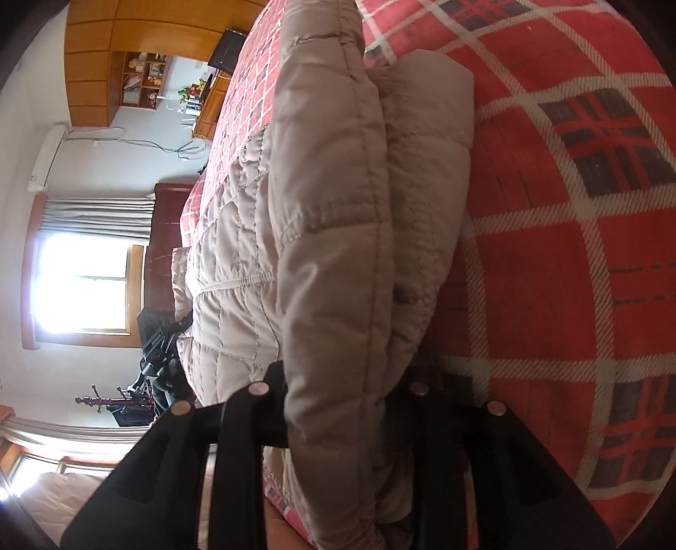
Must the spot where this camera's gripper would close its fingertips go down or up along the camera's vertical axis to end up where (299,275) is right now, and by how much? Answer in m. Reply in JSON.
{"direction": "up", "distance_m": 0.037}

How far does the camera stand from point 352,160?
0.07 meters

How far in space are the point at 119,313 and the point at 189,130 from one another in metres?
2.34

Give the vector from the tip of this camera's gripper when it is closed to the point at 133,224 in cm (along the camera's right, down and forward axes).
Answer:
(-217.0, -59.9, 193.0)

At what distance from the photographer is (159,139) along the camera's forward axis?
223.5 cm

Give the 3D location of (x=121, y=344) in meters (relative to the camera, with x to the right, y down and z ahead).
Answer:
(-2.378, 0.722, 2.015)

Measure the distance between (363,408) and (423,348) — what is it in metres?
0.05

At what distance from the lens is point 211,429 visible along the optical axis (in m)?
0.07

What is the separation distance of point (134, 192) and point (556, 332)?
332.5 cm

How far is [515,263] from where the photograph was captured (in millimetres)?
78

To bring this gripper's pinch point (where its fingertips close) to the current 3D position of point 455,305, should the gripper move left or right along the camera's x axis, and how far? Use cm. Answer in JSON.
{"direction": "right", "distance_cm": 4.5}

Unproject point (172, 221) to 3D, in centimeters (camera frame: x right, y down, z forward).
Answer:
(-177.6, -60.8, 230.7)

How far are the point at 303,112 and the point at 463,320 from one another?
0.316 ft

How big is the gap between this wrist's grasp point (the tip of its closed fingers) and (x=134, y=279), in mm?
3031

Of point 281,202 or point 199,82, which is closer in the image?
point 281,202

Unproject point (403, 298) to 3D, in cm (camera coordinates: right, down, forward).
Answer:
(2.0, 0.6, 7.9)

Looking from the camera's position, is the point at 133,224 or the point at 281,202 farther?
the point at 133,224

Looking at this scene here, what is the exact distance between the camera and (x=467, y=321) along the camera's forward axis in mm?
91

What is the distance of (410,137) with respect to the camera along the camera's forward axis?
7.7 cm

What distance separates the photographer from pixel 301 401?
0.07m

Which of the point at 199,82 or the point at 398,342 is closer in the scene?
the point at 398,342

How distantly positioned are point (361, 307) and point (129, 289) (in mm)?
3086

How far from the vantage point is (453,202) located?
0.259 feet

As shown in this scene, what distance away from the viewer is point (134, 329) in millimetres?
2128

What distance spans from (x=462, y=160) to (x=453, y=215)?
0.02 m
